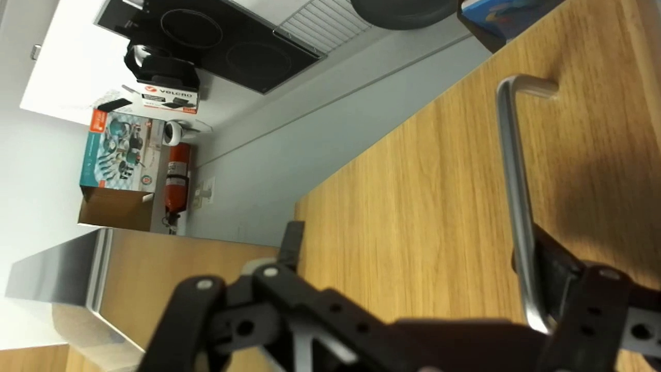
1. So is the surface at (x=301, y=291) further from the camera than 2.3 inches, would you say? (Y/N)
Y
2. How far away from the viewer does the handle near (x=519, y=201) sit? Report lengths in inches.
5.8 inches
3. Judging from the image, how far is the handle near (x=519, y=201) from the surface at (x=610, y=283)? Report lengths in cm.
4.6 centimetres
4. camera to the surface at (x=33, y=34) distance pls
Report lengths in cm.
129.7 centimetres
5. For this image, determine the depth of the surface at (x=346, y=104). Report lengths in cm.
100.6 centimetres
